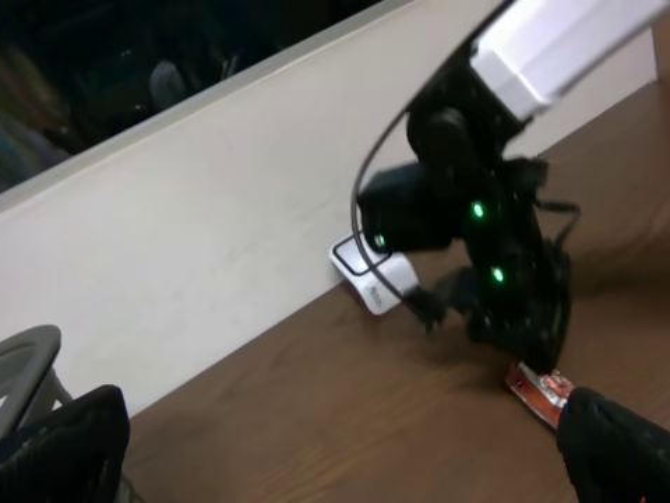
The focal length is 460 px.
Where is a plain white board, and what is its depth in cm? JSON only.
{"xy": [198, 266], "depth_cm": 68.9}
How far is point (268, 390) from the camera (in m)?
0.631
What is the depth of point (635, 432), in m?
0.073
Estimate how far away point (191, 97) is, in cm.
70.6
